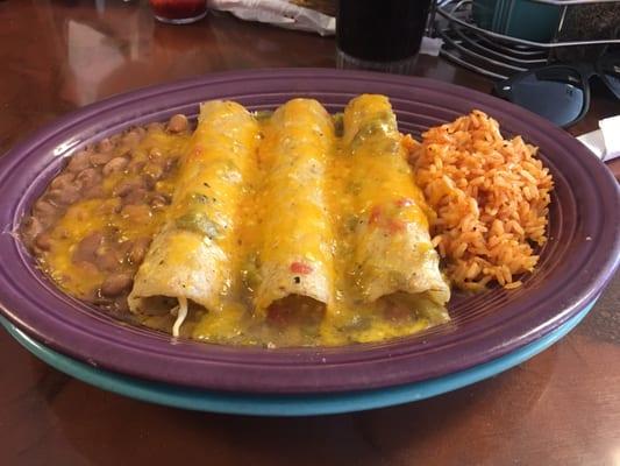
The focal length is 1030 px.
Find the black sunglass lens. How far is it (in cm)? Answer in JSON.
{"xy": [550, 93], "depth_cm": 70.5}
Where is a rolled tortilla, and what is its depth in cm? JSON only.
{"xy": [200, 217], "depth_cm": 52.1}
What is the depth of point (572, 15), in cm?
73.6
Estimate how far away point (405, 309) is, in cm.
50.6
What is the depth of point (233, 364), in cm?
44.7
